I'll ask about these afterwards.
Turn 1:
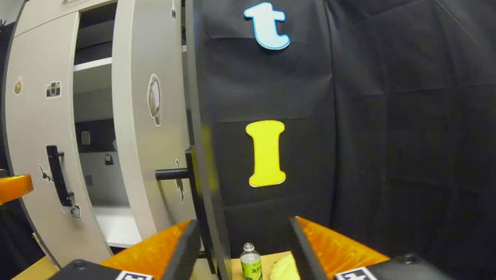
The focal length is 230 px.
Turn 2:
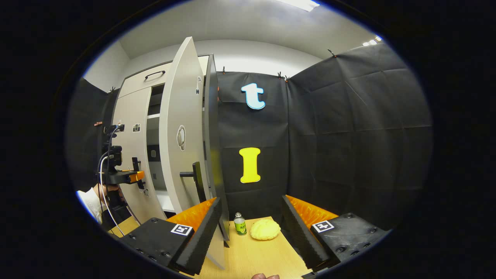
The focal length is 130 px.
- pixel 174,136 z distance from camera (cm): 17
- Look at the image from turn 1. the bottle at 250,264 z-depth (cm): 53
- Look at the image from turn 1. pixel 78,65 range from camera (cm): 34
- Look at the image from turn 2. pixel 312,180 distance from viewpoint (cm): 75
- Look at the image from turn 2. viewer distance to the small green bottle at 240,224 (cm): 49
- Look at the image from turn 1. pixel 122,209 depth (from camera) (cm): 56
